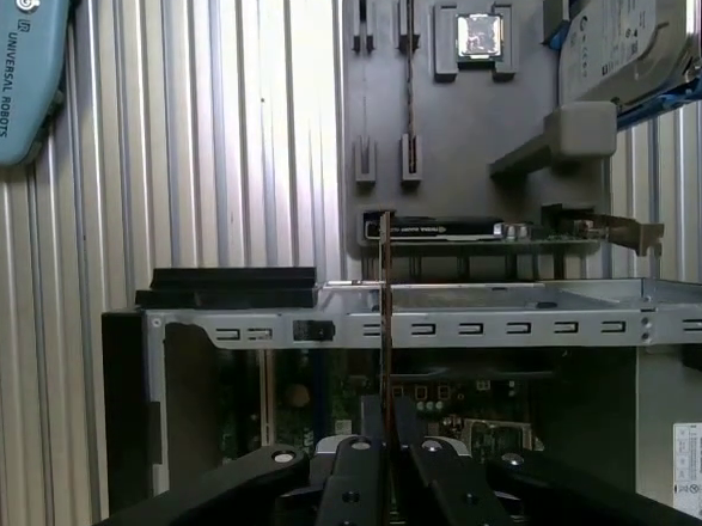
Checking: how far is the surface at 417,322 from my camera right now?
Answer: 21.8 cm
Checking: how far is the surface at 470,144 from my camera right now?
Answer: 37.7 cm
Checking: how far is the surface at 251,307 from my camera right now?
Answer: 23.5 cm
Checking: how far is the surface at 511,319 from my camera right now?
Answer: 21.7 cm
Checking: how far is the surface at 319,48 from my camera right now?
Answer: 38.4 cm
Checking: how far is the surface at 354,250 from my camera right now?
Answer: 38.8 cm
